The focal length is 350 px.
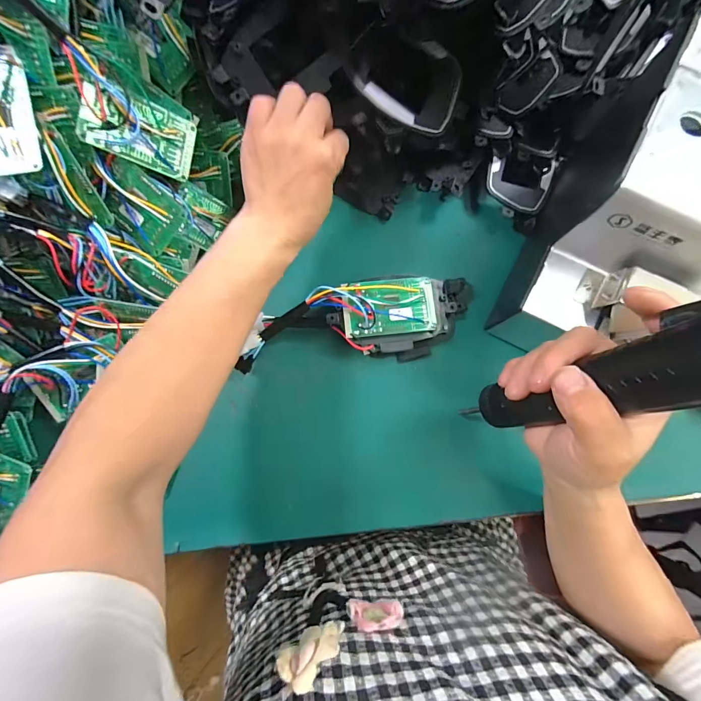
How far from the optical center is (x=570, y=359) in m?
0.196

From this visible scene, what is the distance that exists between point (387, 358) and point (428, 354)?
0.038m

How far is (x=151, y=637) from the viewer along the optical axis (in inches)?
5.99

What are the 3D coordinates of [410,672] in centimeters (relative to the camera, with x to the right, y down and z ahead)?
(3.3, 17.8, 19.2)

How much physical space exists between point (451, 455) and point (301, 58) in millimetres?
363

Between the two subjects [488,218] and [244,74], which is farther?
[488,218]

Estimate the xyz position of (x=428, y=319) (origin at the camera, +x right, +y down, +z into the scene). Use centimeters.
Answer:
(7.0, -2.7, 30.7)

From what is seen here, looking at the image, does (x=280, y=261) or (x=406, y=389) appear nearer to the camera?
(x=280, y=261)

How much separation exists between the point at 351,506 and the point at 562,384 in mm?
202

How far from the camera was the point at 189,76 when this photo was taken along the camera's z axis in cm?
30.3

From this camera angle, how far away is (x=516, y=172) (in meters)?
0.320

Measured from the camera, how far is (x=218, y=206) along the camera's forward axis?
33.1 centimetres

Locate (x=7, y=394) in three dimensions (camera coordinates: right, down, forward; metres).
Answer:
(-0.281, 0.036, 0.283)

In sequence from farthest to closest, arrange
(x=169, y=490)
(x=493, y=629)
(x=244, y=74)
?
(x=169, y=490)
(x=244, y=74)
(x=493, y=629)

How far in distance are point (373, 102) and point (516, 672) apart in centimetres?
41.3

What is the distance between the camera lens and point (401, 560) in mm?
305

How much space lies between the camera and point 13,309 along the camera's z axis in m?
0.282

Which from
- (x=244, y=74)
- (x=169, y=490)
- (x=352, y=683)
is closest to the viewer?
(x=352, y=683)

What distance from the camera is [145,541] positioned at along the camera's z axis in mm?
177

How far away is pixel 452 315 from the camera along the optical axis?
32.1cm

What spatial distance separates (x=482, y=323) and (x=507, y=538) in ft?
1.115

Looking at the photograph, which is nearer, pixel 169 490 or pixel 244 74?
pixel 244 74

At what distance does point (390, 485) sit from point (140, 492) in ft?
0.659
